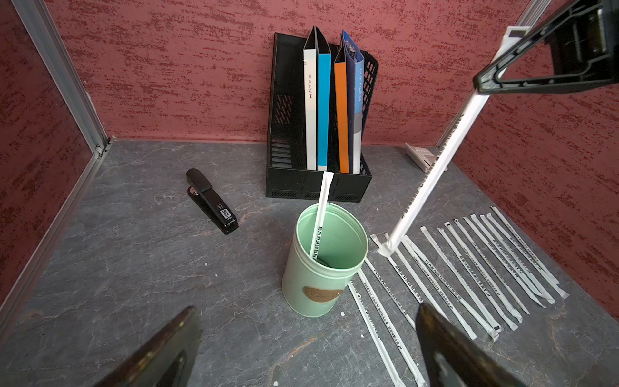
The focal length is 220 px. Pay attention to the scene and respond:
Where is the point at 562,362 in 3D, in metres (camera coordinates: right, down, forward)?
(0.481, 0.301, 0.409)

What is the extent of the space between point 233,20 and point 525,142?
2.988 ft

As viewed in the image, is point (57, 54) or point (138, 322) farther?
point (57, 54)

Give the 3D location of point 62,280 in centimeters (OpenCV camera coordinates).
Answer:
(-37.8, 12.9, 33.5)

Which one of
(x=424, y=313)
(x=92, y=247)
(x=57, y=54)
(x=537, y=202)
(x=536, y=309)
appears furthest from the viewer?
(x=537, y=202)

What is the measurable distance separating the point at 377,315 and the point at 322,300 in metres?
0.139

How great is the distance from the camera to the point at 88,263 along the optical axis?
0.358 metres

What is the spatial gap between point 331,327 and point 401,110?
2.298 feet

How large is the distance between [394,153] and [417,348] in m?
0.596

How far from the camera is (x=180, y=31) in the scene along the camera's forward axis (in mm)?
481

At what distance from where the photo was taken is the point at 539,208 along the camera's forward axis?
668 millimetres

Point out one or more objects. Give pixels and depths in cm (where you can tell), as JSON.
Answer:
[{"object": "mint-green cup", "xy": [318, 291], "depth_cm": 30.6}, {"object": "black mesh file rack", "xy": [284, 181]}]

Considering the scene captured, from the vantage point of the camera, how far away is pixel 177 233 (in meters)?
0.426

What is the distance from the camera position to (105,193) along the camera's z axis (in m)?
0.451

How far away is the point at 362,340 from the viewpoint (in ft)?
1.195

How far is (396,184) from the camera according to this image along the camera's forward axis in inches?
26.82

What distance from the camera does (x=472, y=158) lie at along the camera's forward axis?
2.779ft

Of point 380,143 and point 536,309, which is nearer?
point 536,309
